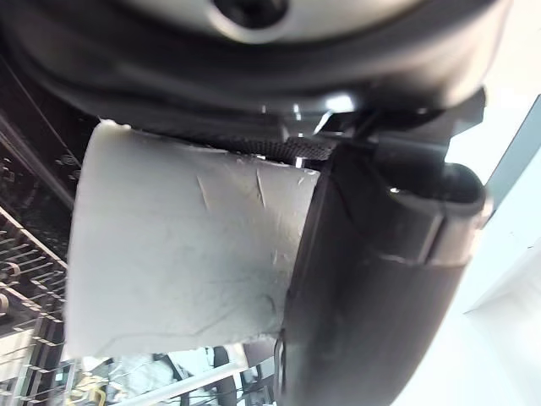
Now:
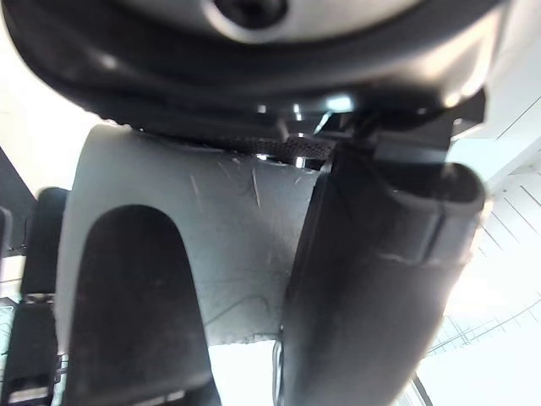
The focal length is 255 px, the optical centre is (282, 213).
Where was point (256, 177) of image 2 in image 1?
moved
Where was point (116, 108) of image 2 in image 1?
on the gripper
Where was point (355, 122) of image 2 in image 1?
on the gripper
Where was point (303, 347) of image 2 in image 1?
on the gripper
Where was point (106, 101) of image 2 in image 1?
on the gripper
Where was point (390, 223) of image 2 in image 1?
on the gripper
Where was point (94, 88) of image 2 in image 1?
on the gripper
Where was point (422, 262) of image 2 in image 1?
on the gripper
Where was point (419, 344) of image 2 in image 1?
on the gripper
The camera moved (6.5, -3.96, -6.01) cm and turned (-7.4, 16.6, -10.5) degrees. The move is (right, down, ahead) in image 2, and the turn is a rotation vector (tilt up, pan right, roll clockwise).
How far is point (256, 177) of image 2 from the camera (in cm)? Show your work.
In image 1: it moved, so can't triangulate
Depth by eye ~ 8.9 cm
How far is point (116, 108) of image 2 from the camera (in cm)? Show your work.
In image 1: it moves with the camera, so can't triangulate
Depth by eye ~ 6.5 cm
